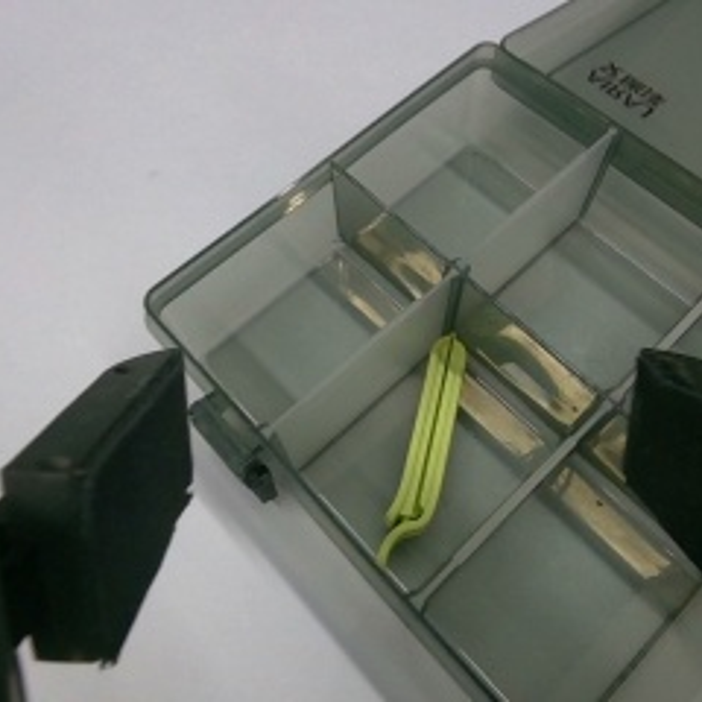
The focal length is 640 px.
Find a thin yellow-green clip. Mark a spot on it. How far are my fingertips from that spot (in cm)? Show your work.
Where the fingertips would meet: at (406, 387), depth ≈ 11.2 cm
Thin yellow-green clip: at (410, 513), depth ≈ 16.9 cm
Forward = object depth - fingertip depth = 16.9 - 11.2 = 5.7 cm
Right of the fingertips ≈ 0.6 cm
Down from the fingertips ≈ 3.7 cm
Straight-line distance = √(forward² + right² + down²) = √(5.7² + 0.6² + 3.7²) = 6.8 cm
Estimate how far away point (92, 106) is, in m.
0.243
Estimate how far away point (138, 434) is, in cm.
7.5
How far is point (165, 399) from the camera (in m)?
0.084
